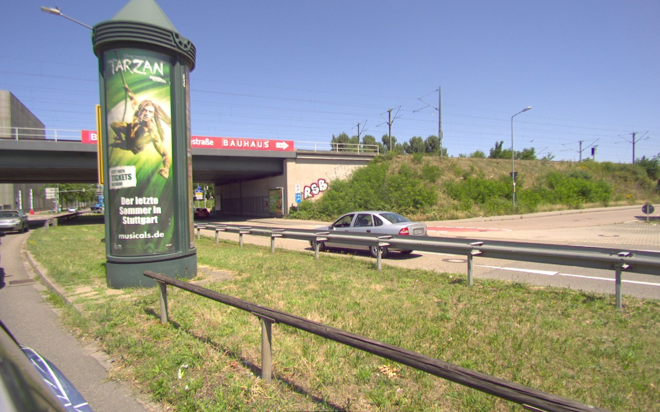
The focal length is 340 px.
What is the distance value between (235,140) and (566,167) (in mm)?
46495

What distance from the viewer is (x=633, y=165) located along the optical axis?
51227 millimetres

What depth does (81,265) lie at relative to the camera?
796 centimetres

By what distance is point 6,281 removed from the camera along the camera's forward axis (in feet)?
24.8

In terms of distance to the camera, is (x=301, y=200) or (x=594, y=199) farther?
(x=594, y=199)

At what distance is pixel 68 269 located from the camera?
25.2 ft

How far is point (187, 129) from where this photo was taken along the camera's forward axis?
6421 millimetres

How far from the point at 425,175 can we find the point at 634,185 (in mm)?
37157

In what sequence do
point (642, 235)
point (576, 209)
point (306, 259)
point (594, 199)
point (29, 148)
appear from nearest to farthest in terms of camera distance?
1. point (306, 259)
2. point (642, 235)
3. point (29, 148)
4. point (576, 209)
5. point (594, 199)

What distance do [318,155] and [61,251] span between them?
2672 cm

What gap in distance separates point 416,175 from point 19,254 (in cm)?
3003

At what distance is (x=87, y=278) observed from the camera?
6.57 meters

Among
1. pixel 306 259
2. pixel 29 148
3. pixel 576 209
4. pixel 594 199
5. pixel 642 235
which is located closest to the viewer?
pixel 306 259

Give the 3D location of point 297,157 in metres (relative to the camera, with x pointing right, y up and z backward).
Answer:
(-2.84, 4.73, -34.95)

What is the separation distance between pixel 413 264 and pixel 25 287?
8677mm

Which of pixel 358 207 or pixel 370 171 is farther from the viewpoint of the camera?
pixel 370 171

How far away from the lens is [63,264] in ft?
26.5

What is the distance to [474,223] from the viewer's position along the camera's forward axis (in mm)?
25086

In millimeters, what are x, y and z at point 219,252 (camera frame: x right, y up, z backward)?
(-3258, -1440, -10615)

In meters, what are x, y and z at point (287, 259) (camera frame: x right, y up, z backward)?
(-0.98, -1.37, -8.92)

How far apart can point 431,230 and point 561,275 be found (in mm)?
2955

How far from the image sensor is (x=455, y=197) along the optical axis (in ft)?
103

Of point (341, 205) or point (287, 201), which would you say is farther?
point (287, 201)
